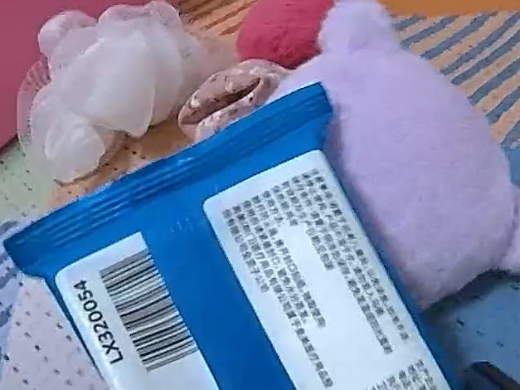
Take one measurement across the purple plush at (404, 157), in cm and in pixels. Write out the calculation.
True span ≈ 7.9 cm
Opposite edges: (315, 57), (505, 270)
Apparent span = √((505 - 315)² + (270 - 57)²) = 285 px
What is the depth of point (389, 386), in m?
0.113
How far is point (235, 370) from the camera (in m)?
0.112
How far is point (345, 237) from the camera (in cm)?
12.0
